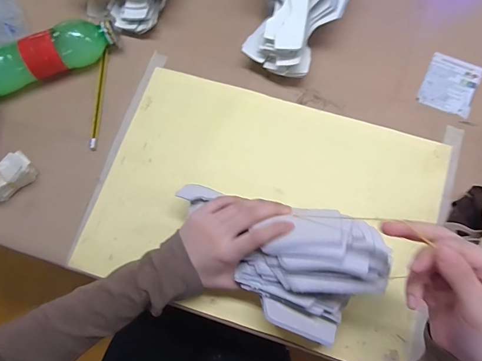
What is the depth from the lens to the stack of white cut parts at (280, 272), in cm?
35.8
